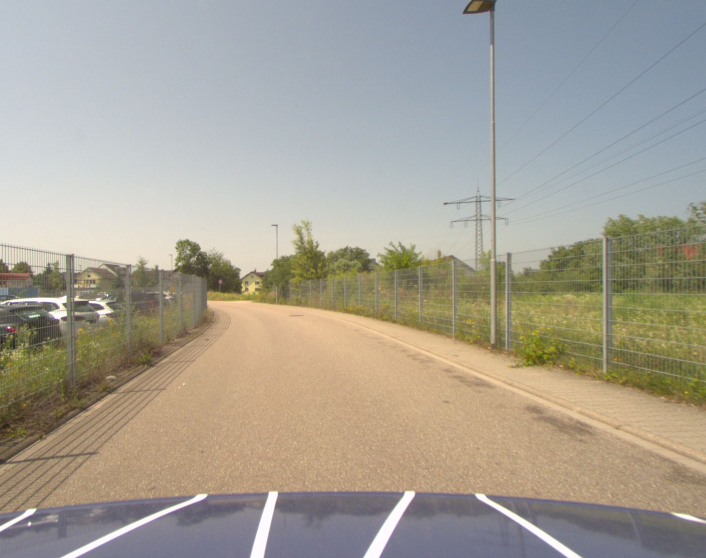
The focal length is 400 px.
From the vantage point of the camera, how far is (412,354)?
989 cm

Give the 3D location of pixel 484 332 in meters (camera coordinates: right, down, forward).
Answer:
(3.04, 1.31, 10.55)

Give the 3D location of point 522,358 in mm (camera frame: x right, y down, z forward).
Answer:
(3147, 1530, 8547)

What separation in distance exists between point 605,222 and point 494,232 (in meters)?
40.4

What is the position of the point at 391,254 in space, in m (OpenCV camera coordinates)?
(2.79, -1.91, 33.29)

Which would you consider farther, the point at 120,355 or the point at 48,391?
the point at 120,355

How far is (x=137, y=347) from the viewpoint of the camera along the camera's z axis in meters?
7.83

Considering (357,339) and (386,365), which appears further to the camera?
(357,339)

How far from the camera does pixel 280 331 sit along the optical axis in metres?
14.9

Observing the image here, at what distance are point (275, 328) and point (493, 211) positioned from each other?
9.76 m

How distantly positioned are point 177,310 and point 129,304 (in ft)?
14.2

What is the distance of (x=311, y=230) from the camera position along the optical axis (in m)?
34.5

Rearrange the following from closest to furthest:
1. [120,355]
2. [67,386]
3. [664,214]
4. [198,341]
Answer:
[67,386] → [120,355] → [198,341] → [664,214]

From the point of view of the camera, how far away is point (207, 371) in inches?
306

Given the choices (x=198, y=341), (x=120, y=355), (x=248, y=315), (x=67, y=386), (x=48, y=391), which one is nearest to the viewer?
(x=48, y=391)

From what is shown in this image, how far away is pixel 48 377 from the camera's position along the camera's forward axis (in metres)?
4.90

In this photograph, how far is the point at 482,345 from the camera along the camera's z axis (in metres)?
10.2

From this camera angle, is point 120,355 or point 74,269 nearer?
point 74,269

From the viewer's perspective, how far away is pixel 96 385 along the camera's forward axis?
592 centimetres

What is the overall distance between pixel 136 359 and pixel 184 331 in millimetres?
5342

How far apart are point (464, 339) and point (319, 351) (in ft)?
12.4

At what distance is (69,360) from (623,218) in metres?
45.8

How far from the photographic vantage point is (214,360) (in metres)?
9.02
